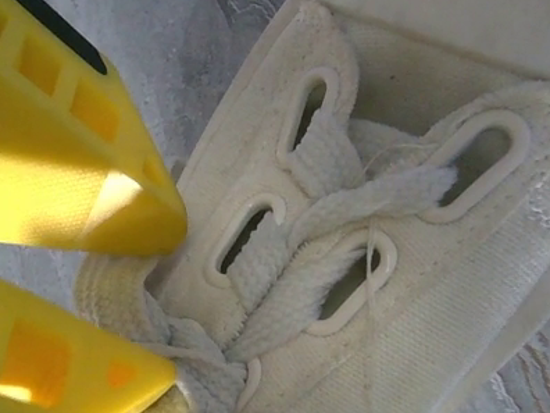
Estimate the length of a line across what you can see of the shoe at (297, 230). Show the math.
Physical span ≈ 8.7 cm
Edges: (195, 150), (487, 378)
Span in pixels = √((487 − 195)² + (378 − 150)²) = 370 px
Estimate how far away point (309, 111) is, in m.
0.122
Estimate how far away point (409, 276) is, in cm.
10.1
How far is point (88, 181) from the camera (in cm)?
10.2
